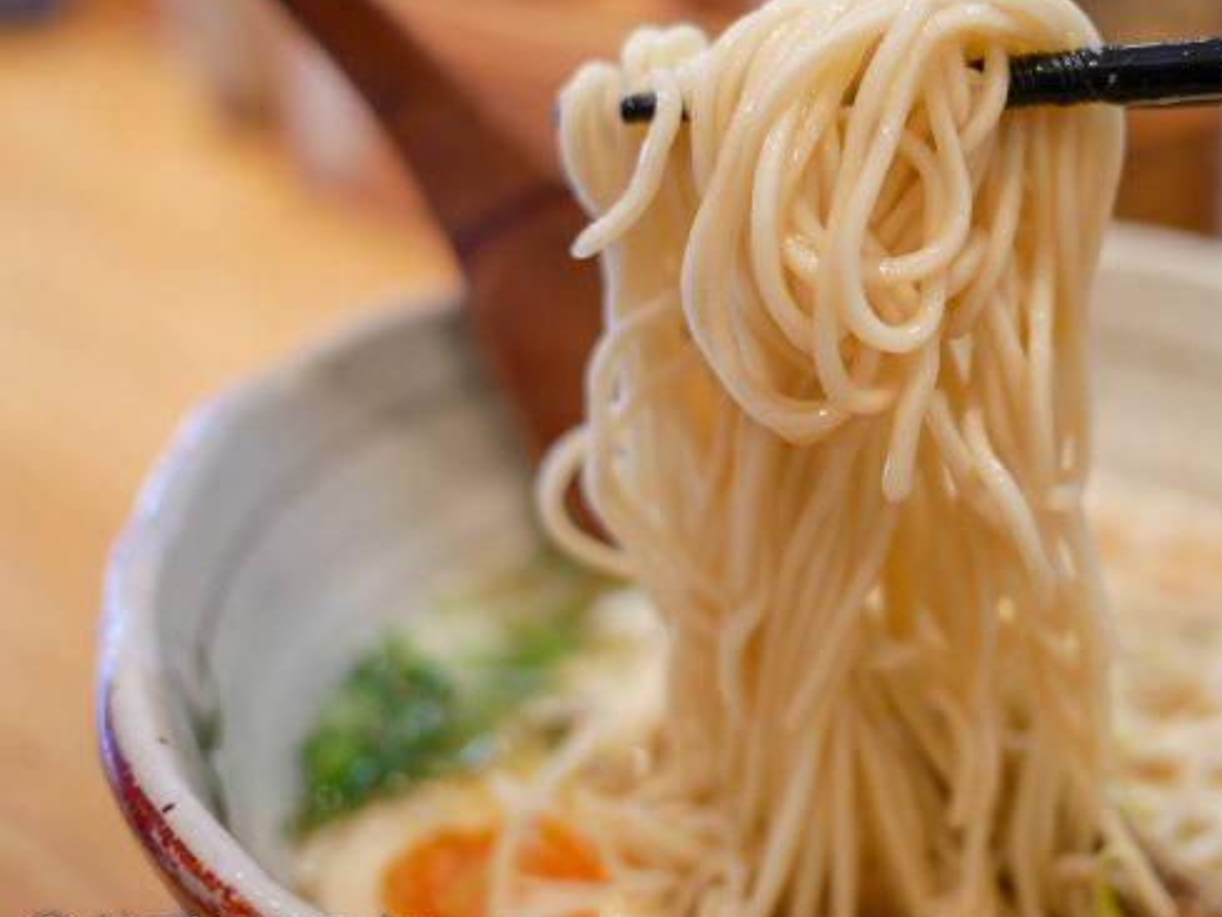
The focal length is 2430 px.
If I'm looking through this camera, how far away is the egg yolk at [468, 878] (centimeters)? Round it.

Estimated at 33 cm.

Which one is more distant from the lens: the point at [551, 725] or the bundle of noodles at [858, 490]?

Probably the point at [551, 725].

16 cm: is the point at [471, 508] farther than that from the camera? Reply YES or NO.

YES

